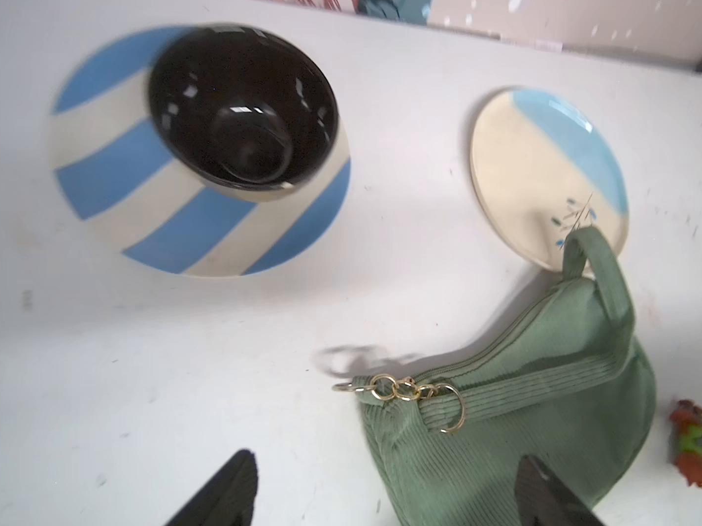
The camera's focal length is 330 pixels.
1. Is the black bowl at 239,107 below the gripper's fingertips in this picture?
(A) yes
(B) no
B
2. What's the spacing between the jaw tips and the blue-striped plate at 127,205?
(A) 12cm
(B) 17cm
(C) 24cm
C
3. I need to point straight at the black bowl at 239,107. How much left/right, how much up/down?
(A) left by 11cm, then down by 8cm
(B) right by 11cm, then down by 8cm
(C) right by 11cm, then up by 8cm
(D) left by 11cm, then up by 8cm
D
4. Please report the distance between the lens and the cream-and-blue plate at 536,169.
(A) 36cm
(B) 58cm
A
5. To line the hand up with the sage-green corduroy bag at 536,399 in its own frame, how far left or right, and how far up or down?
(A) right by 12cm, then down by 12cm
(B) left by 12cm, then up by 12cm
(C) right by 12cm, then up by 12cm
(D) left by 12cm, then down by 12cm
A
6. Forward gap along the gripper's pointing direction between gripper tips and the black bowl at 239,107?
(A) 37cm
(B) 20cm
B
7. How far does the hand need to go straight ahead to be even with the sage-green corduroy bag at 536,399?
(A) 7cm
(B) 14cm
B
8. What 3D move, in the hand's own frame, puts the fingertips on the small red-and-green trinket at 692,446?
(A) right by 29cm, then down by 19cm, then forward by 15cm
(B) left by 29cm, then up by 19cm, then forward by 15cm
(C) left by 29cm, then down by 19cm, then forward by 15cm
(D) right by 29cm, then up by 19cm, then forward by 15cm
A
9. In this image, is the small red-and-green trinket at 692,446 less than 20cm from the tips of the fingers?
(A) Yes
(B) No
B
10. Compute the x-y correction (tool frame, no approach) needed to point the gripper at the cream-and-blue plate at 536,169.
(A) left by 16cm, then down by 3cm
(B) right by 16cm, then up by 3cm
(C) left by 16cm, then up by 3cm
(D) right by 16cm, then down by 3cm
B
